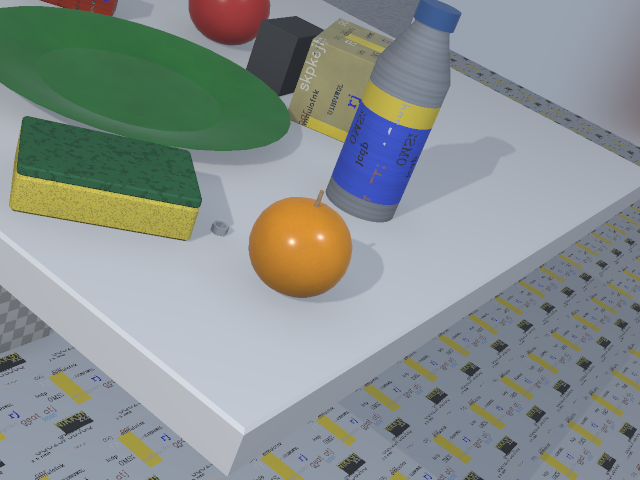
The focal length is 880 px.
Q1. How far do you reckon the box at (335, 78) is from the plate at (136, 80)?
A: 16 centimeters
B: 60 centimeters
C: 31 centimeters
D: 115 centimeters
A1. A

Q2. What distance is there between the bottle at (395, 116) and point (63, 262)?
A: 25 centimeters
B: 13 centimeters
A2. A

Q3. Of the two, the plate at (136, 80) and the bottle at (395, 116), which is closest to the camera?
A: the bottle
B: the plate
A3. A

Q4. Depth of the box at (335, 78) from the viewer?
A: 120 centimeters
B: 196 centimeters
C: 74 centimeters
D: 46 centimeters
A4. C

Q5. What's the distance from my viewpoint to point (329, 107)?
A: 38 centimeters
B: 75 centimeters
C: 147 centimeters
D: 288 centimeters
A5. B

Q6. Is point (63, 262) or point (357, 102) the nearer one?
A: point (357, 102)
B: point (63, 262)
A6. B

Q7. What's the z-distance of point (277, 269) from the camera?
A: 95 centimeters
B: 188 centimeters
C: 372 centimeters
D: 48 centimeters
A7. D

